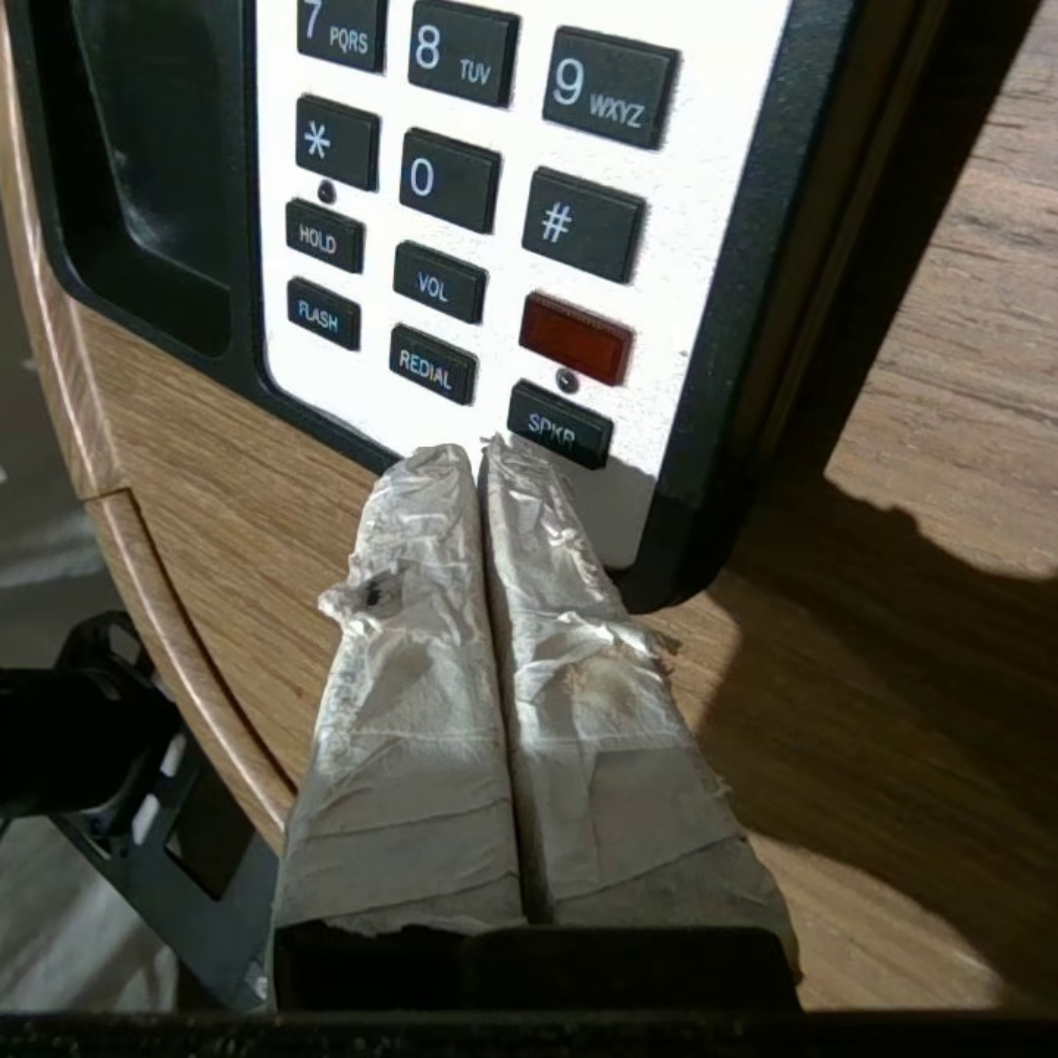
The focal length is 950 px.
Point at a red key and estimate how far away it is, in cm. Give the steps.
Location: (576, 337)
Opposite edges: (522, 318), (628, 360)
Size in pixels = √((628 - 522)² + (360 - 318)²) = 114 px
Real size ≈ 1.5 cm
Distance = focal length · real size / size in pixels = 950 · 1.5 / 114 = 12.5 cm
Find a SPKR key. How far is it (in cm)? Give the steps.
Location: (560, 422)
Opposite edges: (510, 402), (607, 448)
Size in pixels = √((607 - 510)² + (448 - 402)²) = 107 px
Real size ≈ 1.5 cm
Distance = focal length · real size / size in pixels = 950 · 1.5 / 107 = 13.3 cm
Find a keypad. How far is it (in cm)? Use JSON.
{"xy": [478, 219], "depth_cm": 12.1}
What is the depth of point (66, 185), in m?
0.19
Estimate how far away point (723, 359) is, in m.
0.11
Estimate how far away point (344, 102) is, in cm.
12.6
